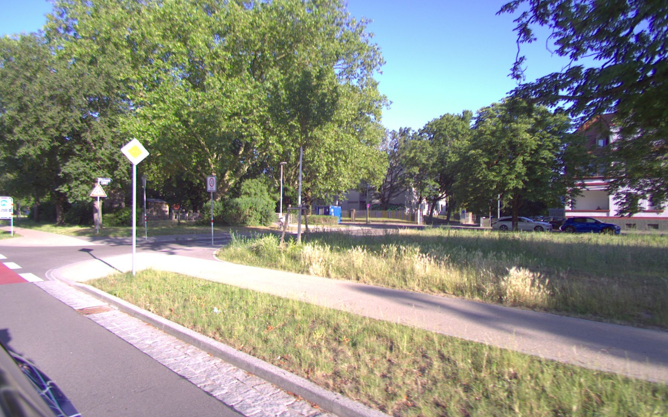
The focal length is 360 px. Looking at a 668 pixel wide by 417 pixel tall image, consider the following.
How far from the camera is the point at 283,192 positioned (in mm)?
42264

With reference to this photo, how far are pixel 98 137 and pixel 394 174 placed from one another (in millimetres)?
50269

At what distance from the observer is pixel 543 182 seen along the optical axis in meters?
27.6

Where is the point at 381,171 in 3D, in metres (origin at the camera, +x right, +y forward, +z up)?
(6.41, 48.75, 4.88)

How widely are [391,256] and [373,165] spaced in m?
36.8

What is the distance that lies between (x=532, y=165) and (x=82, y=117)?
31727 millimetres

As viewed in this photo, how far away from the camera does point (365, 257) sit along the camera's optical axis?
27.2ft

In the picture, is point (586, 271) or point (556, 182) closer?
point (586, 271)

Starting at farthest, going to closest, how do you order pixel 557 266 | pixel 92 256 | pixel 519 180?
1. pixel 519 180
2. pixel 92 256
3. pixel 557 266

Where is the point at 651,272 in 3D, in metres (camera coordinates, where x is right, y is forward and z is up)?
(5.56, 6.38, -1.08)

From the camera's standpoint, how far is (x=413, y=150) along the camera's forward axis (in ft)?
175

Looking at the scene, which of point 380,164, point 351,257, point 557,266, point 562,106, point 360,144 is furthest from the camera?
point 380,164

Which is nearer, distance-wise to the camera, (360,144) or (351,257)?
(351,257)

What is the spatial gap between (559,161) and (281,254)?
1092 inches

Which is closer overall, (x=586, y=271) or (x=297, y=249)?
(x=586, y=271)

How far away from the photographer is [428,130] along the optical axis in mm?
57956

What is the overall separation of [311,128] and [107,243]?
1076cm

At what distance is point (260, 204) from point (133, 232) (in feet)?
36.3

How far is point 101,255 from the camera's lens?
1127cm

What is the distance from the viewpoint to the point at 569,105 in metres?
8.59

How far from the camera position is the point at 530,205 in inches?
1807

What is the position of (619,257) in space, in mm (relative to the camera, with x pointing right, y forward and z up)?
(7424, 9430, -1230)

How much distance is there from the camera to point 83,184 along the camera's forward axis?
22.5 m
